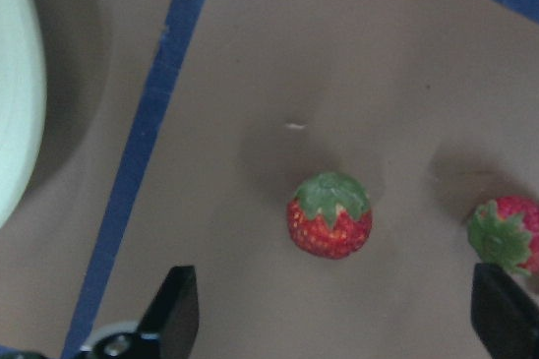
[request] fingers -> the plate at 11,63: lateral, vertical, depth?
[a] left by 0.100 metres; down by 0.072 metres; back by 0.006 metres [b] left by 0.100 metres; up by 0.072 metres; back by 0.006 metres [c] right by 0.100 metres; down by 0.072 metres; back by 0.006 metres [d] right by 0.100 metres; up by 0.072 metres; back by 0.006 metres
[reply] [b] left by 0.100 metres; up by 0.072 metres; back by 0.006 metres
[request] Sighting down the gripper, is the green leafy cap at 322,195 within 0.01 metres of that line?
[a] Yes [b] No
[reply] [b] No
[request] Along the line the hand is pointing, how far ahead of the fingertips does the green leafy cap at 322,195 lie in m?
[reply] 0.008 metres
